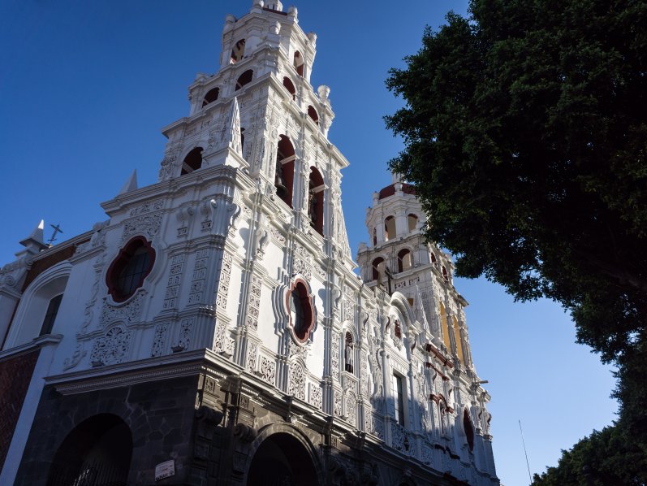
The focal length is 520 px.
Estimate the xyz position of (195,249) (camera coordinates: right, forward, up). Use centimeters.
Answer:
(-322, 1327, -17)

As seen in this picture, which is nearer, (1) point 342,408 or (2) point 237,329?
(2) point 237,329

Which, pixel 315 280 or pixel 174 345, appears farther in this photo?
pixel 315 280

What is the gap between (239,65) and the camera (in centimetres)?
2133

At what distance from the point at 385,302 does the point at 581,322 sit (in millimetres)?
8096

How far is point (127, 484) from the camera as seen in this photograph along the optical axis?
35.3ft

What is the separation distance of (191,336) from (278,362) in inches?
119

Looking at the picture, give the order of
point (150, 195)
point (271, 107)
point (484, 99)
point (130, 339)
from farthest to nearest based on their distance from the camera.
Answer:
point (271, 107), point (150, 195), point (130, 339), point (484, 99)

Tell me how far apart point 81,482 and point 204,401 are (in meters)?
3.62

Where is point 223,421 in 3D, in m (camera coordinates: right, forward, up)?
(-2.13, 11.25, -3.80)

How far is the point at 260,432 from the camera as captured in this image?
1216 centimetres

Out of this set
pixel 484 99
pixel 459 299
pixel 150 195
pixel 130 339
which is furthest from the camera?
pixel 459 299

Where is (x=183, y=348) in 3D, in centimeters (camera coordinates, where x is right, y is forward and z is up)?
(-305, 1155, -230)

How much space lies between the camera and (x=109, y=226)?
1555 centimetres

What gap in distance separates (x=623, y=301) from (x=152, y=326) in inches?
462

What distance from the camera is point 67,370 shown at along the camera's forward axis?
13.0m

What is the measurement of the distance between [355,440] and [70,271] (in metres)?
10.2

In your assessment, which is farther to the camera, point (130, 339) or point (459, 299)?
point (459, 299)

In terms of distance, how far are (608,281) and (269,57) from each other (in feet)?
48.5

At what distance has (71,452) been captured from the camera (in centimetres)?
1205

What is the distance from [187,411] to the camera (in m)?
10.7

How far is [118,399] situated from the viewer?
11.7 metres

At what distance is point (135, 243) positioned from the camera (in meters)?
14.8
